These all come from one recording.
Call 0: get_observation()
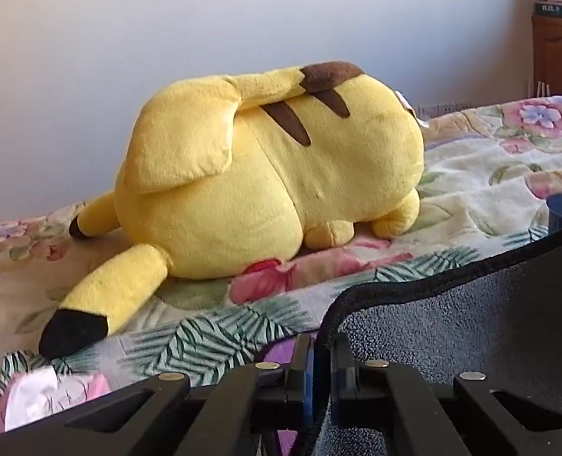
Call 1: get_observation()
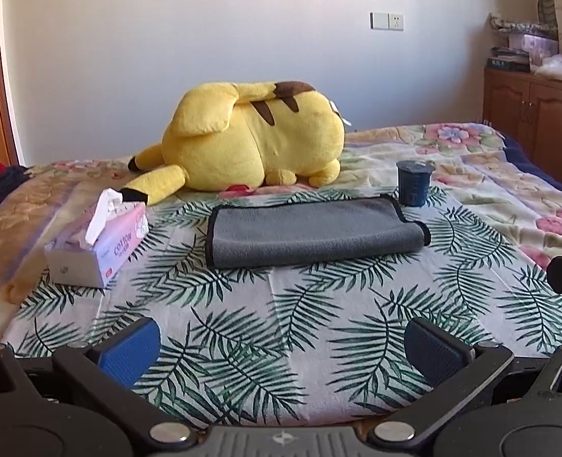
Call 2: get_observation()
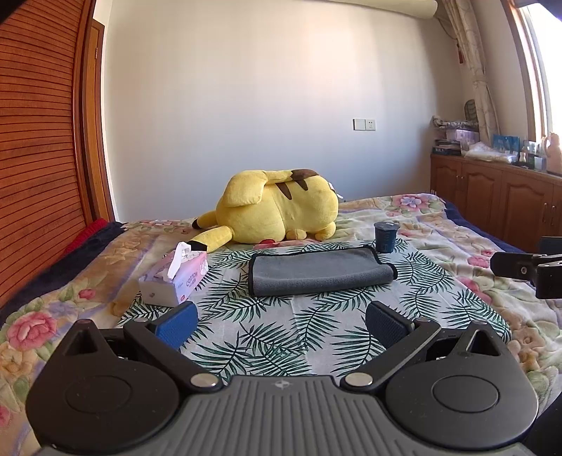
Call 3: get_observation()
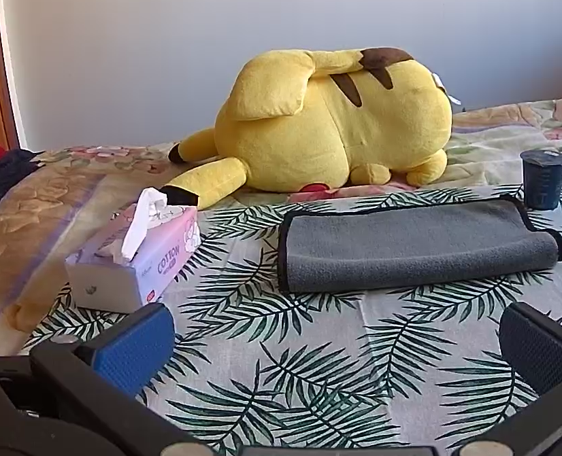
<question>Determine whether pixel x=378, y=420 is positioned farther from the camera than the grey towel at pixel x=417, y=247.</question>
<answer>No.</answer>
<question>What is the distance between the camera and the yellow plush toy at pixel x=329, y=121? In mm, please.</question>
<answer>770 millimeters.</answer>
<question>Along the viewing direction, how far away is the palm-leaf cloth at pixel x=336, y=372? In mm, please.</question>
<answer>379 millimeters.</answer>
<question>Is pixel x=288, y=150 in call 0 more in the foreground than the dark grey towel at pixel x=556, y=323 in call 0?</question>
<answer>No.</answer>
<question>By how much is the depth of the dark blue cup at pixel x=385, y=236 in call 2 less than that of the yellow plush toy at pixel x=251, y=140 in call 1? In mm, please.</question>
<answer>132 millimeters.</answer>
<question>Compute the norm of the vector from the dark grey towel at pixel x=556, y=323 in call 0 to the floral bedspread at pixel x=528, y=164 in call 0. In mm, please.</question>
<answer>575 millimeters.</answer>
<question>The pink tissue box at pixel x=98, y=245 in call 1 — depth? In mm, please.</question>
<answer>423 millimeters.</answer>
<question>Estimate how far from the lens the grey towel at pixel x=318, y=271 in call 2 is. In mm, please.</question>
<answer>543 millimeters.</answer>
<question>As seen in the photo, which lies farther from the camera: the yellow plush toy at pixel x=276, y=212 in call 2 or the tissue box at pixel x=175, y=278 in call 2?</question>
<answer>The yellow plush toy.</answer>
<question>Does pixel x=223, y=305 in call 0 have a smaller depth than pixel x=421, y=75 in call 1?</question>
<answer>Yes.</answer>
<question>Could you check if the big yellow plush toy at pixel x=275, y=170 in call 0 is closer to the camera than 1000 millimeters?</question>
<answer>Yes.</answer>
